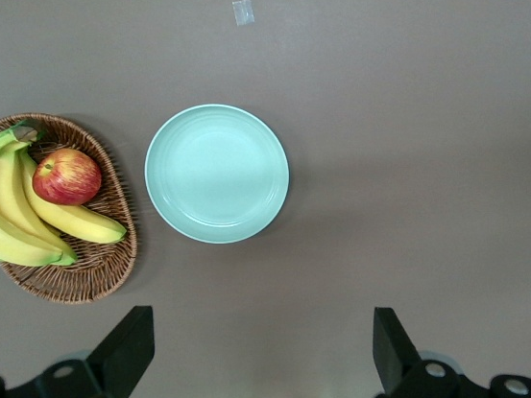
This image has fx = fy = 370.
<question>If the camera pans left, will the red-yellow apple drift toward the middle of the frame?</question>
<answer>yes</answer>
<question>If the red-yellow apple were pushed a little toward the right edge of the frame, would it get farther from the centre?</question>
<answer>no</answer>
